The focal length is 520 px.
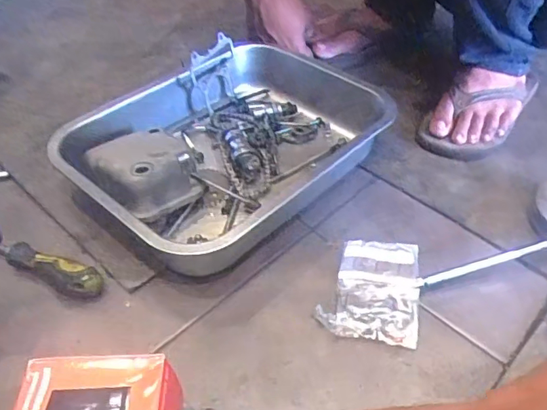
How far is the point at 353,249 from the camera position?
54.6 centimetres

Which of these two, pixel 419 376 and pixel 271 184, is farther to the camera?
pixel 271 184

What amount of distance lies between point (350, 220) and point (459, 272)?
0.131 meters

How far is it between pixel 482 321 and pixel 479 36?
0.366 metres

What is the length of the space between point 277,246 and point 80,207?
23.4 centimetres

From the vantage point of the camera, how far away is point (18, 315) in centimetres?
49.8

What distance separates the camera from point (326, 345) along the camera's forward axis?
472mm

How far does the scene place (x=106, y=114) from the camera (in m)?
0.623

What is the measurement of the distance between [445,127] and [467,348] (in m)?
0.304

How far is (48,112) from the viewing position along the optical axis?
760mm

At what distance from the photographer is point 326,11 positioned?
92.4 cm

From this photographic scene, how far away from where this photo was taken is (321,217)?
58.9cm

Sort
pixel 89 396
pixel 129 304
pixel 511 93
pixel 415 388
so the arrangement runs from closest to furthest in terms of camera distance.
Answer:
pixel 89 396 → pixel 415 388 → pixel 129 304 → pixel 511 93

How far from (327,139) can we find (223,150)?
0.143 metres

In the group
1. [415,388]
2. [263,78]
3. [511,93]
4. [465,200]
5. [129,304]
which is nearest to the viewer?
[415,388]

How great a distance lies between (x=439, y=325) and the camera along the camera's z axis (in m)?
0.489

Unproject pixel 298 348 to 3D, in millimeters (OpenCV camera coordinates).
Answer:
(23, 131, 469)

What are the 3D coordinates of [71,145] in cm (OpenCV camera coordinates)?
(-22.8, -6.7, 58.2)

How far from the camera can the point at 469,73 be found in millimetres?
700

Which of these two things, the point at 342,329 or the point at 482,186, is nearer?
the point at 342,329

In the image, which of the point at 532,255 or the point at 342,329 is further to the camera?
the point at 532,255

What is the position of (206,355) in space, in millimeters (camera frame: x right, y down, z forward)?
(-60, 134, 459)

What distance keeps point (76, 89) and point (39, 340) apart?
1.485 feet
